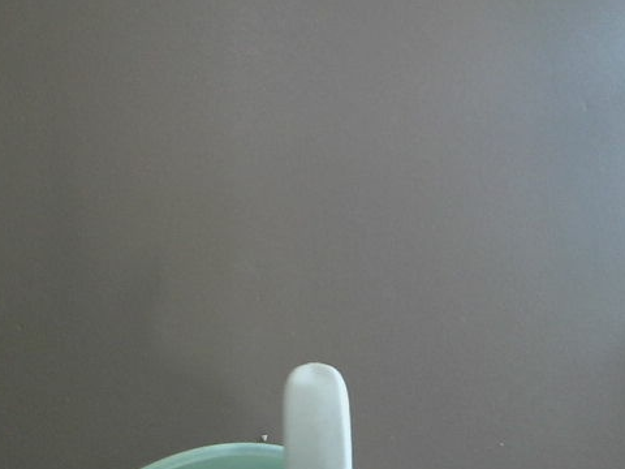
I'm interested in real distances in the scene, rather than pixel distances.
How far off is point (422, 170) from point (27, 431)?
0.199 meters

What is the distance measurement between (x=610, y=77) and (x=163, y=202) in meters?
0.275

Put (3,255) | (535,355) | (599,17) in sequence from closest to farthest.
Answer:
(3,255) → (535,355) → (599,17)

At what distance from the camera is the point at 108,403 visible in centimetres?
21.2

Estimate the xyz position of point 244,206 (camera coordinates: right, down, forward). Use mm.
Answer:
(-28, -12, 250)

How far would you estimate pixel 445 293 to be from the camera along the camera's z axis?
28.2cm

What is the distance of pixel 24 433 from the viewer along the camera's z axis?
19.9cm

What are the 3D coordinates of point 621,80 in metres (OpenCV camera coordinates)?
(0.182, -0.091, 0.365)

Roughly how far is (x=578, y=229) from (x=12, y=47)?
28.1 cm

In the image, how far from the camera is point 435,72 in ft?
1.009

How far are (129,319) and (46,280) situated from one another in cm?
3.3

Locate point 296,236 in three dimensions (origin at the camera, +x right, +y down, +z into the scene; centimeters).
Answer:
(-0.7, 0.1, 25.7)

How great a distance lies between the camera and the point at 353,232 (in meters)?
0.268

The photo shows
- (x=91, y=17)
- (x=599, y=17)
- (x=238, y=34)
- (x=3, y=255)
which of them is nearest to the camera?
(x=3, y=255)

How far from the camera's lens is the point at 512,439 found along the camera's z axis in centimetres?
28.0

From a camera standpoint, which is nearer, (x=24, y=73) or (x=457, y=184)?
(x=24, y=73)

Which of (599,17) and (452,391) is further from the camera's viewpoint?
(599,17)

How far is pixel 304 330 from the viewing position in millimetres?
249

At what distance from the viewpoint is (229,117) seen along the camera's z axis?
0.255m

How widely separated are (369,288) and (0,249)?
147 millimetres

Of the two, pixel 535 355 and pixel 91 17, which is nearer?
pixel 91 17

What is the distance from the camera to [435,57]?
0.310 meters

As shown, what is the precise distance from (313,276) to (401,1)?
152 mm
